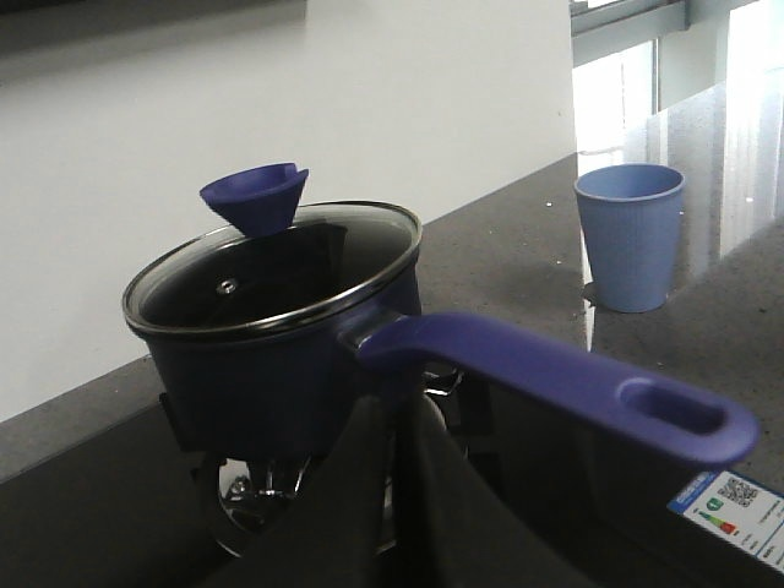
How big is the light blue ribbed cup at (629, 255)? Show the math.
Actual span ≈ 12.5 cm
Opposite edges: (629, 164), (629, 311)
Span in pixels = 311 − 164 = 147 px
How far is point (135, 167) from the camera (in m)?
0.52
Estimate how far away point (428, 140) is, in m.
0.73
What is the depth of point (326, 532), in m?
0.07
